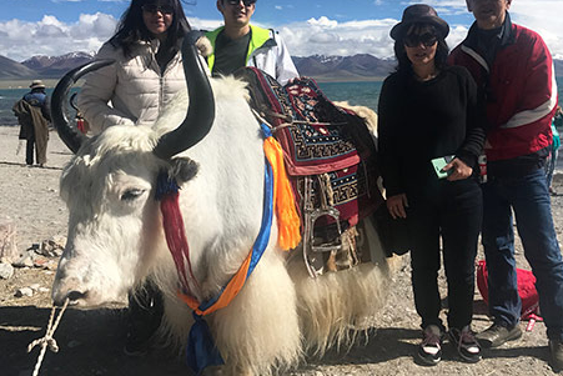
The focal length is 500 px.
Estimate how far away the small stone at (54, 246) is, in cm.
426.6
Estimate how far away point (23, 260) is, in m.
3.96
